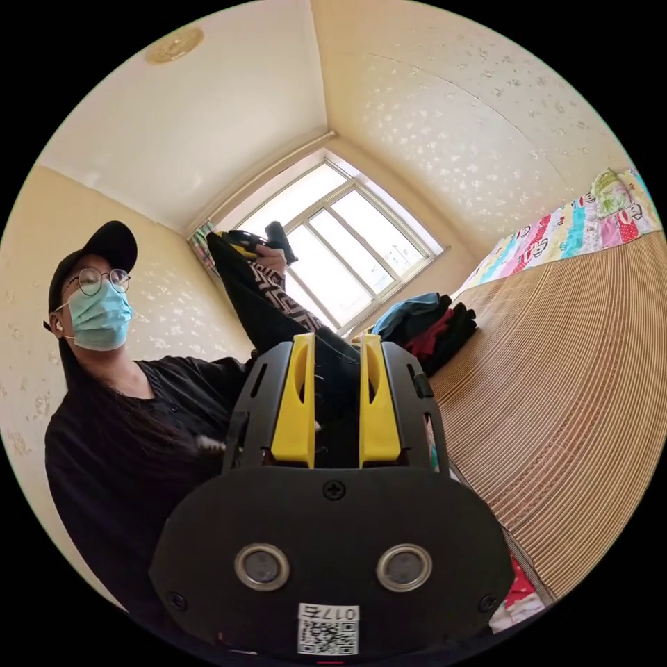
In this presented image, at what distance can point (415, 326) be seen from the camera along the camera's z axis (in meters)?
0.92
